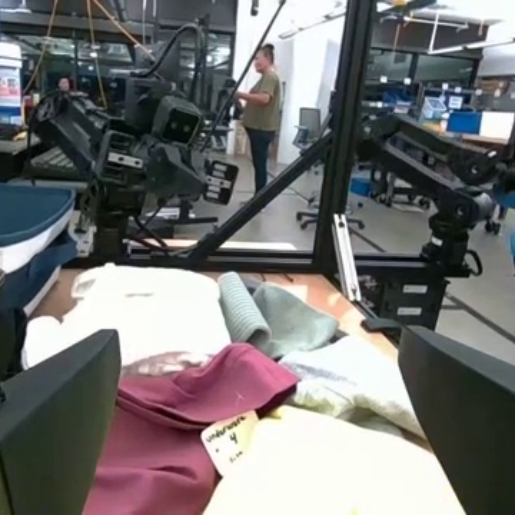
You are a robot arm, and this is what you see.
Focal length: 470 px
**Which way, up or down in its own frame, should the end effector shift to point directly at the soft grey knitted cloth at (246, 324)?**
Down.

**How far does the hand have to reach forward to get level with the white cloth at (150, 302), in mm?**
307 mm.

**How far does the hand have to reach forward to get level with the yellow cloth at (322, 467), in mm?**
128 mm.

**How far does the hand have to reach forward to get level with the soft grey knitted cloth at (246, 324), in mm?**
308 mm.

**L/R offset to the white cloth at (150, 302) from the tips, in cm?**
7.2 cm left.

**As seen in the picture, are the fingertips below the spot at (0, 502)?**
No.

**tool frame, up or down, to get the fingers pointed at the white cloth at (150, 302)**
Down.

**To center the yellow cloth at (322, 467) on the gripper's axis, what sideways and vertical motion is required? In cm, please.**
5.6 cm right / 15.9 cm down.

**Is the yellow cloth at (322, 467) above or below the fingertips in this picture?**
Below.

